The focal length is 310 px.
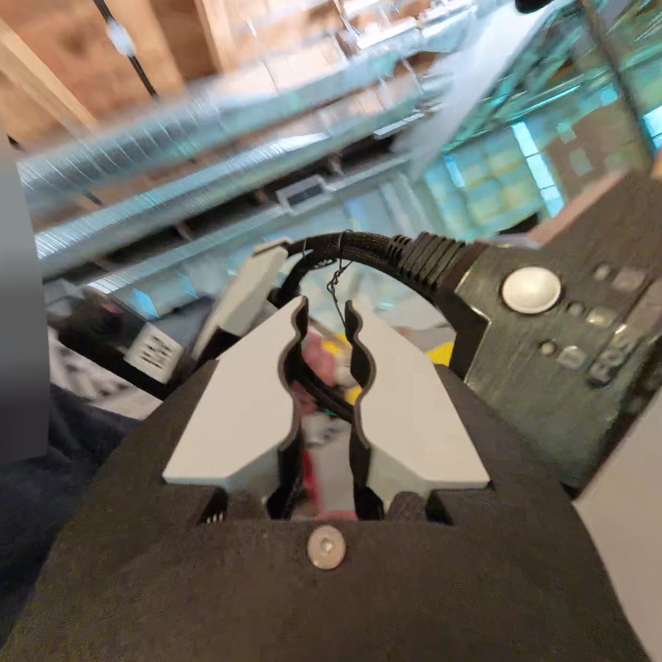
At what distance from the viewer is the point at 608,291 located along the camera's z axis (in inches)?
3.59

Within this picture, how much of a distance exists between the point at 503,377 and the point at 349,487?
0.46m

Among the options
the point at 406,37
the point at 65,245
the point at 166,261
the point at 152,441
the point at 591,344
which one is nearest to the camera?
the point at 152,441

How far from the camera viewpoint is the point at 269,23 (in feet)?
8.72

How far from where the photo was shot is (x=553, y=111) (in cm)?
505.9

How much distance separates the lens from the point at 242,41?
2688 millimetres

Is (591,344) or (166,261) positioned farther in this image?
(166,261)

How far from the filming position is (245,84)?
8.240ft

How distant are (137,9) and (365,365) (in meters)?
3.31

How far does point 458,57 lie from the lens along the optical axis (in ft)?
11.09

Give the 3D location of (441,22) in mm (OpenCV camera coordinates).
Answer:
(934, -2624, 2712)

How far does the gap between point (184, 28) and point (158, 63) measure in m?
0.36

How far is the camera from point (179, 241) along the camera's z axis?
4.59m

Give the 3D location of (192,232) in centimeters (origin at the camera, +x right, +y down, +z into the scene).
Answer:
(-206.2, -142.9, 458.0)

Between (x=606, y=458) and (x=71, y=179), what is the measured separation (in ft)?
11.03

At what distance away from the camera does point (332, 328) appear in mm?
4601

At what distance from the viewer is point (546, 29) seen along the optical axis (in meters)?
3.19

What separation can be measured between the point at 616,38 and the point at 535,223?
430.3cm

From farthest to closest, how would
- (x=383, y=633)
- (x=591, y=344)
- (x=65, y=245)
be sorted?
(x=65, y=245) → (x=591, y=344) → (x=383, y=633)

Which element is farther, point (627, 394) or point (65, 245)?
point (65, 245)

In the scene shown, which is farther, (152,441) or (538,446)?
(538,446)

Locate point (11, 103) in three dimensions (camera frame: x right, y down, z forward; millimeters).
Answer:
(-2398, -1694, 2309)

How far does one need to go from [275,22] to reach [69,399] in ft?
11.75
